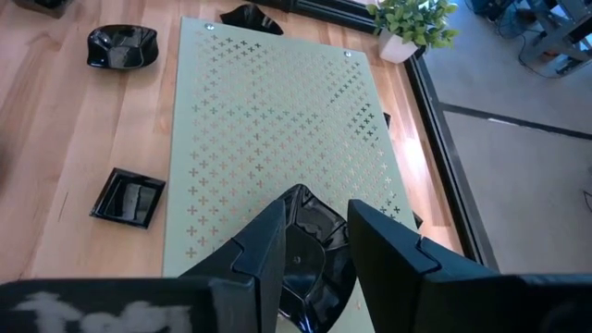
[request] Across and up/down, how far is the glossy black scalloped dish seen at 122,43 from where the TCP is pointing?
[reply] left: 25.4 centimeters, up: 6.9 centimeters
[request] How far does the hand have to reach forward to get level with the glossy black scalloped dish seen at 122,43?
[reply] 36.1 centimeters
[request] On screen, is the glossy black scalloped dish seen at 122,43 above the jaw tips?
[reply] yes
